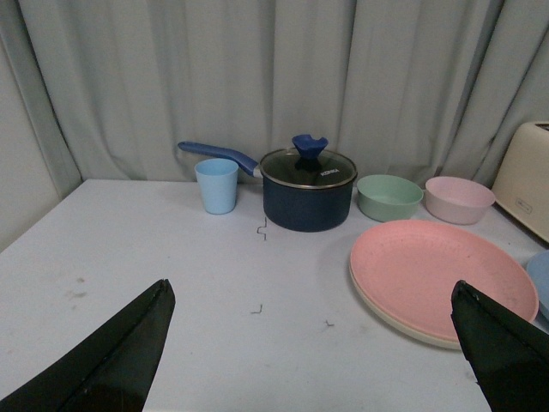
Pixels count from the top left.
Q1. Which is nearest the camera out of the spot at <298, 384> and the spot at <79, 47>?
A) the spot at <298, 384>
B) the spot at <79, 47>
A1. A

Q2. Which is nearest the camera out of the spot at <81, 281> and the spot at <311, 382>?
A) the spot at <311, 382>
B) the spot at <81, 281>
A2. A

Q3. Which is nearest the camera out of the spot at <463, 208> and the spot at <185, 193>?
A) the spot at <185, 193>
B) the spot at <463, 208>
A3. B

